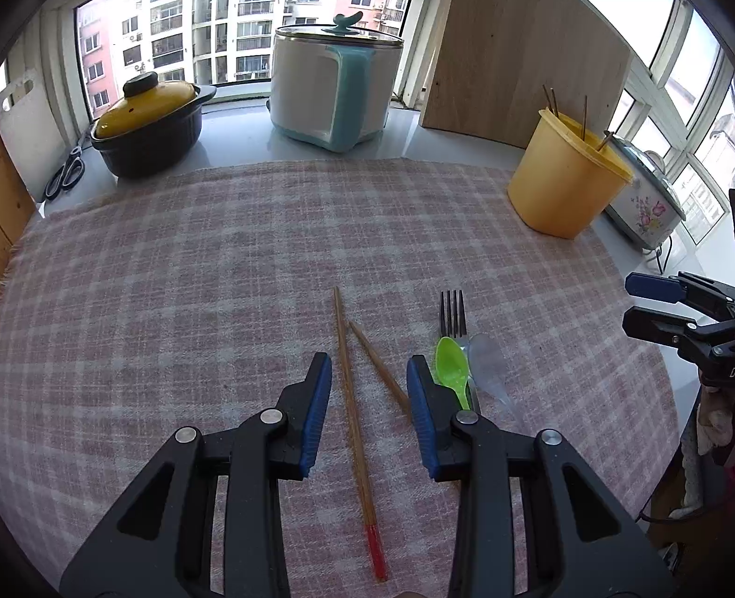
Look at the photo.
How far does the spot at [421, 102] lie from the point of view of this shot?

Roughly 45.5cm.

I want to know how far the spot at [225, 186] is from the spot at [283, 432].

Roughly 27.7cm.

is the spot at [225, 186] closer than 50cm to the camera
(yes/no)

Yes.

